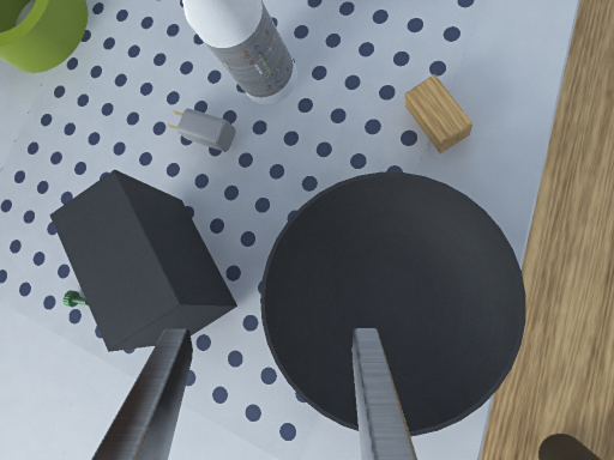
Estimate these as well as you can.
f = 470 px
The box near (139,262) sits on which side of the fingers, left or right?
left
is the gripper right of the point at (102,367)
Yes or no?
yes
How far off is the bowl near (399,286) from the hand's fingertips?
24.7 cm
Horizontal and vertical move so the jaws point at the bottle?
3.4 cm to the left and 3.0 cm up
Distance from the jaw tips to the point at (102,367) along the approach axis?
19.9 cm
Lining up with the roll of tape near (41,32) — what's the left/right and up/down move for the gripper?
23.9 cm to the left and 2.1 cm up
Tell me the gap between the fingertips and the block near (438,114).
27.4 cm
Lateral offset direction of the plug relative to the TCP: left or right?
left
